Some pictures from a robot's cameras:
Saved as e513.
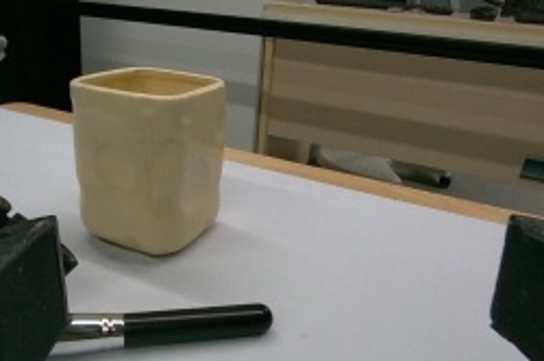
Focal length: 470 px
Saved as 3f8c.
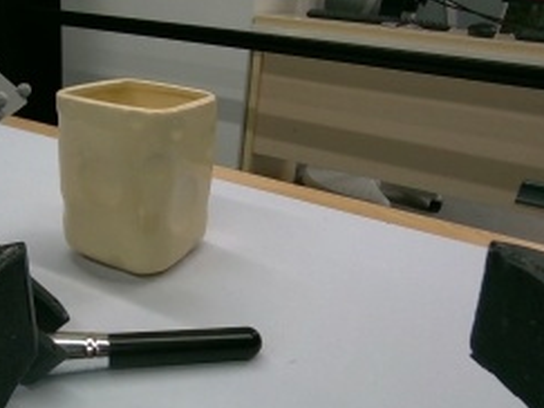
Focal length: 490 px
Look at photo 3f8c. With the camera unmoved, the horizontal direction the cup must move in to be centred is right.
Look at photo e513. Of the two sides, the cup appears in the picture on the left.
